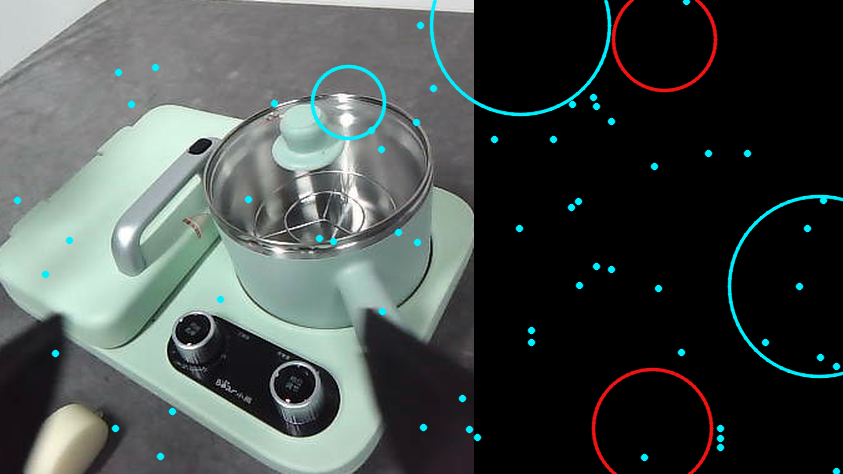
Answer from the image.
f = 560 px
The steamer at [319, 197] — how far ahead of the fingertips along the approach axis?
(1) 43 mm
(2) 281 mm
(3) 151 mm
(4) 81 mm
(2) 281 mm

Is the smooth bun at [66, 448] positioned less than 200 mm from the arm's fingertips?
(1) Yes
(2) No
(2) No

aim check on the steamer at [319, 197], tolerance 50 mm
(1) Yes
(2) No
(2) No

